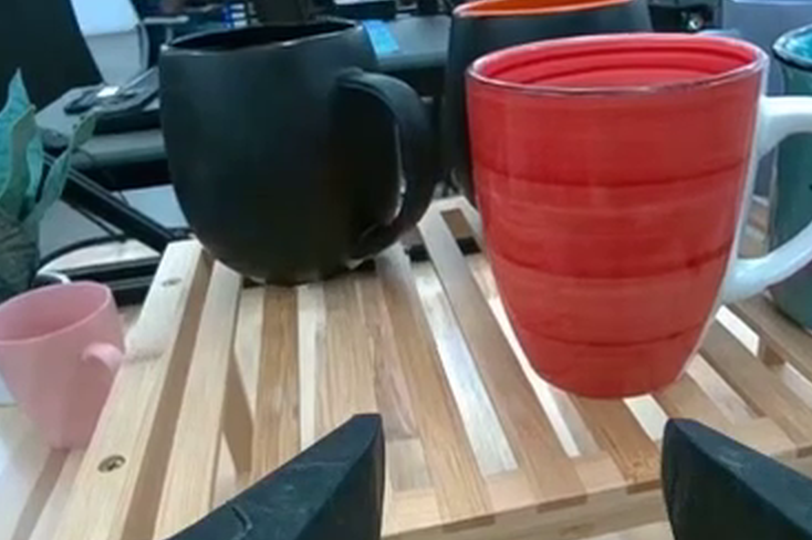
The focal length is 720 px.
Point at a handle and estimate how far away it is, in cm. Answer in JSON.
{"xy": [793, 113], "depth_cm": 21.6}
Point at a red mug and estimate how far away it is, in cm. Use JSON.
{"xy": [625, 122], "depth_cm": 18.6}
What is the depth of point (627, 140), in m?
0.188
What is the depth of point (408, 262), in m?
0.375
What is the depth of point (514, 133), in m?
0.202
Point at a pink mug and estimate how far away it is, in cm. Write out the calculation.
Position in the image: (36, 355)
Endpoints: (11, 393), (119, 328)
Apparent size = sqrt((119 - 11)**2 + (393 - 328)**2) = 126 px
Physical size ~ 9.2 cm
Depth = focal length * physical size / apparent size = 720 * 9.2 / 126 = 52.6 cm
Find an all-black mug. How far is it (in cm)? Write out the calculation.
Position in the image: (302, 153)
Endpoints: (172, 167), (433, 135)
Apparent size = sqrt((433 - 172)**2 + (167 - 135)**2) = 263 px
Physical size ~ 12.1 cm
Depth = focal length * physical size / apparent size = 720 * 12.1 / 263 = 33.1 cm
